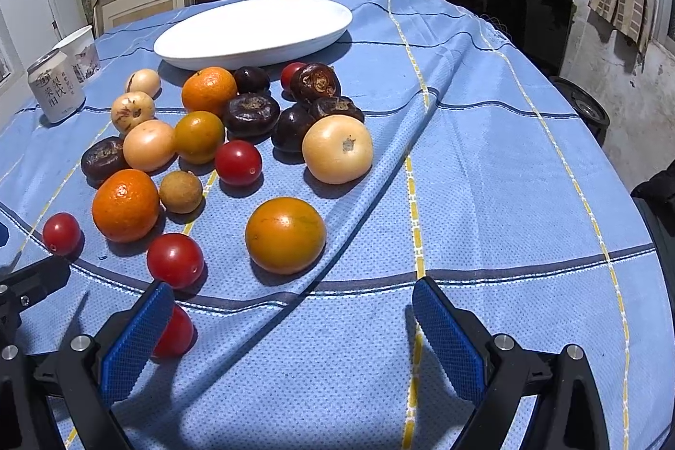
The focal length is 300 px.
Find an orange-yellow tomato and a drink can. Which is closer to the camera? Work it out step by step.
Orange-yellow tomato: at (285, 233), depth ≈ 12.7 cm
Drink can: at (53, 83), depth ≈ 25.3 cm
Depths: 12.7 < 25.3
Closer: orange-yellow tomato
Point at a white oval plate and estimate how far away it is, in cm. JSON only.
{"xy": [277, 29], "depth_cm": 36.7}
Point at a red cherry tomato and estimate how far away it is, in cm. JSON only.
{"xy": [173, 256], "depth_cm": 13.3}
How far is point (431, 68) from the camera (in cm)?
24.7
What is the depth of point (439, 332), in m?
0.083
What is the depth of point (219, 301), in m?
0.141
